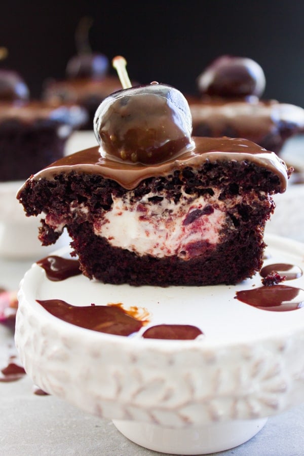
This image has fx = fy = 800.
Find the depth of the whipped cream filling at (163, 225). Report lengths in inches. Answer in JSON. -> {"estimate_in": 8.6}
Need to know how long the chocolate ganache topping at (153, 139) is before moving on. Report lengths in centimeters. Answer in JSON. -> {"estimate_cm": 6.7}
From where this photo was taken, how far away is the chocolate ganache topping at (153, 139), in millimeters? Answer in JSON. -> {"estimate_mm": 209}
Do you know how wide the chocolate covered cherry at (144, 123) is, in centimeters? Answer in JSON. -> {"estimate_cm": 2.6}
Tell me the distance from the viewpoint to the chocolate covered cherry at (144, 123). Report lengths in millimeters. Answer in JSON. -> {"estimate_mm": 211}
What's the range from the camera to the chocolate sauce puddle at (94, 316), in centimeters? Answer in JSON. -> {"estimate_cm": 19.9}
